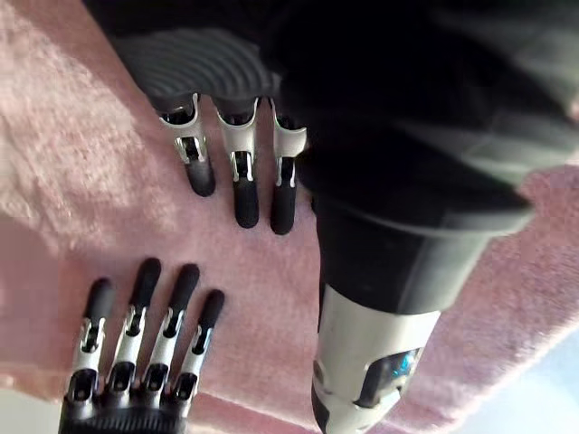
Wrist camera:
* **the spot at (42, 135) depth (centimetres):** 15.1
* **the spot at (547, 234) depth (centimetres):** 15.5
* **the towel seen at (80, 181) depth (centimetres):** 16.4
* **the spot at (49, 121) depth (centimetres):** 14.8
* **the spot at (475, 280) depth (centimetres):** 16.9
* **the spot at (299, 94) depth (centimetres):** 6.2
